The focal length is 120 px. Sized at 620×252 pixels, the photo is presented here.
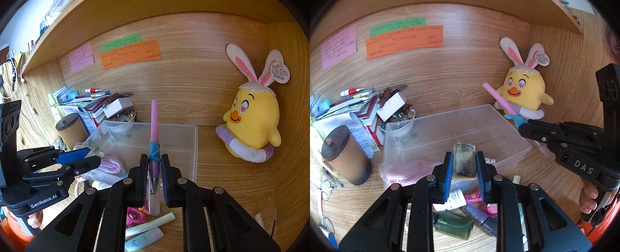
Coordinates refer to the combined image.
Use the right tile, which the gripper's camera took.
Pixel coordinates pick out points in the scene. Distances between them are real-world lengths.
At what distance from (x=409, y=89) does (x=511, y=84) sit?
0.30 meters

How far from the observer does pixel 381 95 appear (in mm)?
251

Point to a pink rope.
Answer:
(400, 170)

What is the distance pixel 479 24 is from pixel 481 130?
1.030 feet

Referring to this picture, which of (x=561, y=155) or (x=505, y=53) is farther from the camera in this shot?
(x=505, y=53)

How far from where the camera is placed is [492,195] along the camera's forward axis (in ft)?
0.22

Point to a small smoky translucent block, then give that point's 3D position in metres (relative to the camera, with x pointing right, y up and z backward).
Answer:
[464, 164], at (-0.001, -0.038, -0.115)

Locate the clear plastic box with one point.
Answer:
(511, 127)

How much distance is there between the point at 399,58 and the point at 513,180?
39.3 centimetres

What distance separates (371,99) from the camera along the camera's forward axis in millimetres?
220

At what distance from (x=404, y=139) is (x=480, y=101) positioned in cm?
29.2

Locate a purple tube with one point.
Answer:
(480, 215)

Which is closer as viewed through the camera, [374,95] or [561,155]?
[561,155]

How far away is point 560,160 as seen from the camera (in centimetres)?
7.8

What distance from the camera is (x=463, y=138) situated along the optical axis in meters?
0.31

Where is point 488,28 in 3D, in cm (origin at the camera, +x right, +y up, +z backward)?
(7.1, 28.9, -26.3)

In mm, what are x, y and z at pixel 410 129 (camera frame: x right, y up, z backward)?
(-128, -9, -259)

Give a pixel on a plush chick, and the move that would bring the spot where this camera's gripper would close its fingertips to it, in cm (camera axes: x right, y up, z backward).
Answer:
[525,92], offset (17.0, 12.6, -16.7)

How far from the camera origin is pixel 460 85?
0.36m

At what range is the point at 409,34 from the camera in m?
0.21

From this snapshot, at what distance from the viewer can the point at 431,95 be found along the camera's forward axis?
0.34m

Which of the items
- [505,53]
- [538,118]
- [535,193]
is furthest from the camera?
[505,53]

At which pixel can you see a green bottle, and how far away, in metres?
[454,226], 0.123 metres
